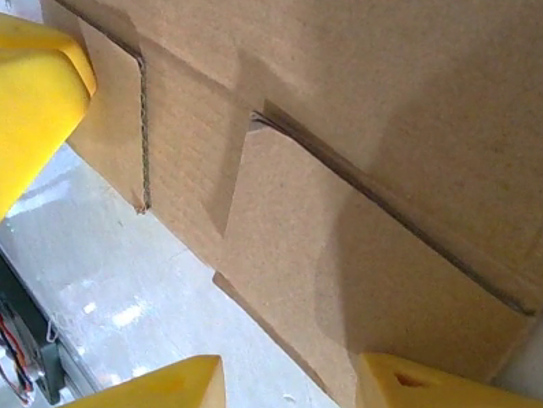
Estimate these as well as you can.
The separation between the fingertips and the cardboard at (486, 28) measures 0.07 m.
